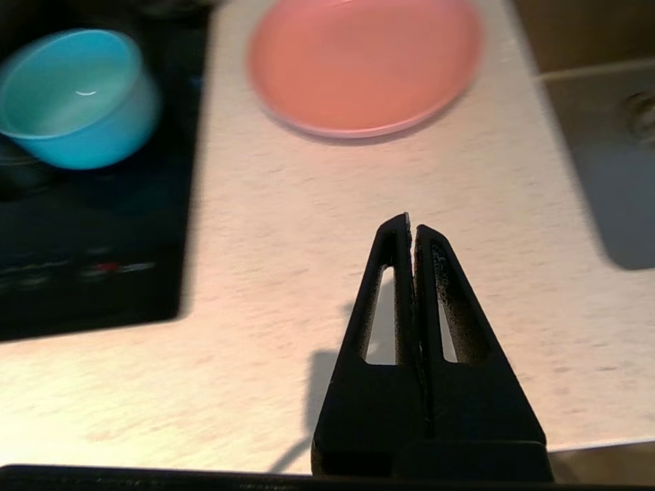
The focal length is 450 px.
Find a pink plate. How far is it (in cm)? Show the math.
Pixel: (364, 64)
Edges: (248, 69), (475, 69)
Span in the image = 475 - 248 = 227 px
Physical span ≈ 19.2 cm
Depth = focal length * physical span / span in the image = 450 * 19.2 / 227 = 38.1 cm
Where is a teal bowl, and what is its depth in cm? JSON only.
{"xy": [66, 99], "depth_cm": 38.4}
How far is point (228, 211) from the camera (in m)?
0.343
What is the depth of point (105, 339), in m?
0.309
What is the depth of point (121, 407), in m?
0.289
